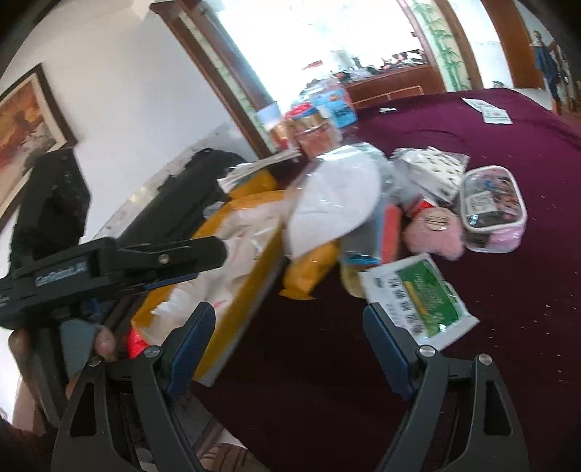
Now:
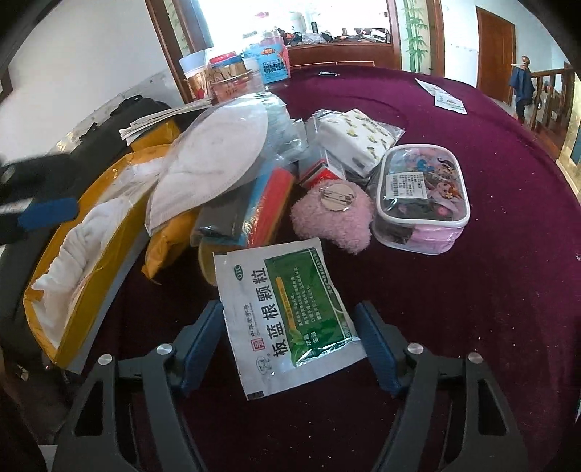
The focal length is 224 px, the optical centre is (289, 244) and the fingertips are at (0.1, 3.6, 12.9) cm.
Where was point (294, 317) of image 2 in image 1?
[424, 306]
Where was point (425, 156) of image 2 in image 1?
[489, 177]
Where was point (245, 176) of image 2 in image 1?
[374, 211]
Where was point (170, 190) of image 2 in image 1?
[308, 227]
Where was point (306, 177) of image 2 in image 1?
[409, 208]
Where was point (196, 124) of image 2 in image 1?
[308, 173]
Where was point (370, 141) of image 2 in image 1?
[449, 173]
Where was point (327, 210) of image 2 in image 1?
[431, 231]
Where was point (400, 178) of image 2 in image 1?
[475, 198]
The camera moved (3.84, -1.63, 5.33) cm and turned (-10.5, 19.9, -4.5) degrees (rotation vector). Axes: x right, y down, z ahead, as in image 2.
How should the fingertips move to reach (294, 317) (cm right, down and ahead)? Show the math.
Match in image 1: (424, 306)
Lens distortion: too large to triangulate
Depth ≈ 11.4 cm
Right of the camera ≈ 0.3 cm
Down from the camera ≈ 3.9 cm
Offset = (right, down, depth) - fingertips = (0.3, 3.9, 11.4) - (0.1, 3.6, 12.9) = (0.2, 0.3, -1.5) cm
Between the fingers? yes
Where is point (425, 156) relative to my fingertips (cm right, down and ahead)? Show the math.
Match in image 1: (489, 177)
Lens distortion: too large to triangulate
Depth ≈ 14.7 cm
Right of the camera ≈ 11.0 cm
Down from the camera ≈ -7.1 cm
Offset = (right, down, depth) - fingertips = (11.0, -7.1, 14.7) - (0.1, 3.6, 12.9) = (10.9, -10.7, 1.8) cm
Between the fingers? no
